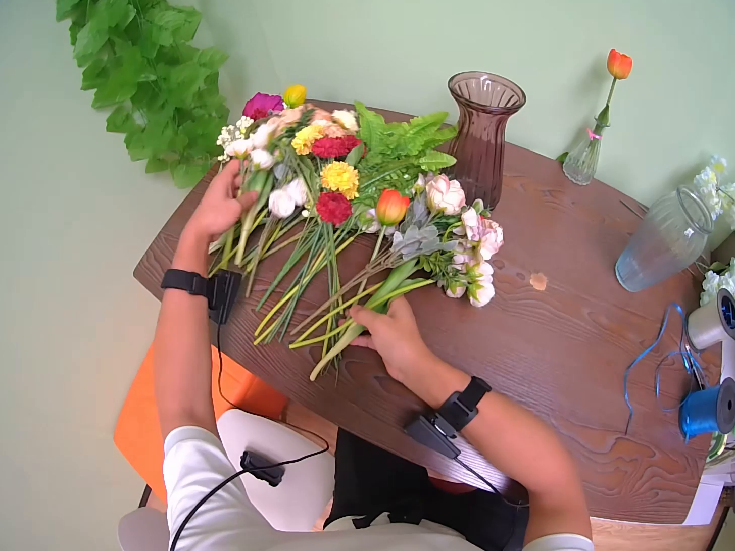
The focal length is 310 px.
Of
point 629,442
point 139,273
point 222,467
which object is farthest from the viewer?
point 139,273

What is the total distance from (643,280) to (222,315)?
63.7cm

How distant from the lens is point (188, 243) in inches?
13.06

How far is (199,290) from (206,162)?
474 mm

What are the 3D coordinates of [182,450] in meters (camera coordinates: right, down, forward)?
(-0.174, 0.162, 0.217)

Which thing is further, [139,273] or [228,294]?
[139,273]

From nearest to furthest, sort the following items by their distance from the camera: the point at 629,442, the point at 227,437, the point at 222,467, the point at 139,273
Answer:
1. the point at 222,467
2. the point at 629,442
3. the point at 139,273
4. the point at 227,437

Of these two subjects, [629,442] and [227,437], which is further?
[227,437]

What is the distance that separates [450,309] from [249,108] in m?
0.550

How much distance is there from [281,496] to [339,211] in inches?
24.50

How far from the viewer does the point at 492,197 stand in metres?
0.424

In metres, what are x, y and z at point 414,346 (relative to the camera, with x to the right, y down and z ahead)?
(0.049, 0.075, 0.322)

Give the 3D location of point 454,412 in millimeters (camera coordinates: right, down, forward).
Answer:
(90, 144, 295)

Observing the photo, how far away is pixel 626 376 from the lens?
0.320 metres

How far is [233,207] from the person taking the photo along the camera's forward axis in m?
0.372

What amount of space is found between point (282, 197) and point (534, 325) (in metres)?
0.382

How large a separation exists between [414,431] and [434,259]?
0.203m

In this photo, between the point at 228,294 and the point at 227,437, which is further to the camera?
the point at 227,437

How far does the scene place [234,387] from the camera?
0.730m

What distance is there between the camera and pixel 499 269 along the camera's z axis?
0.427m

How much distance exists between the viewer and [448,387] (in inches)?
11.98

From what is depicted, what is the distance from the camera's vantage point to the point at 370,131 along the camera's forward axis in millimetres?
398

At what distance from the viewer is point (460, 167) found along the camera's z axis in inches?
15.48
